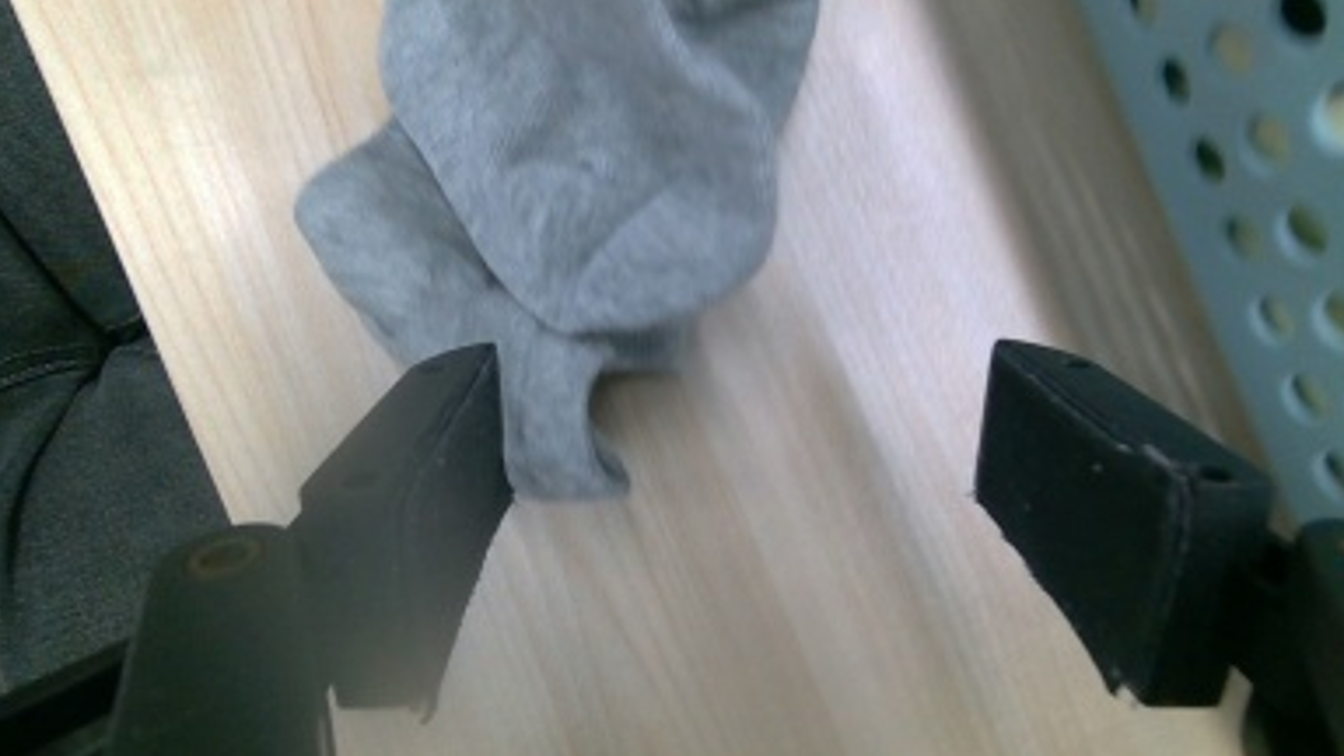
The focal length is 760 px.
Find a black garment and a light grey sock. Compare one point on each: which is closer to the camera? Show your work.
Black garment: pixel (61, 418), depth ≈ 28.5 cm
Light grey sock: pixel (596, 47), depth ≈ 14.2 cm
Compare the depths: 14.2 < 28.5
Closer: light grey sock
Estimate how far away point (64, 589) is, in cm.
25.7
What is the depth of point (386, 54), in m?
0.156
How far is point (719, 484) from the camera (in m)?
0.165
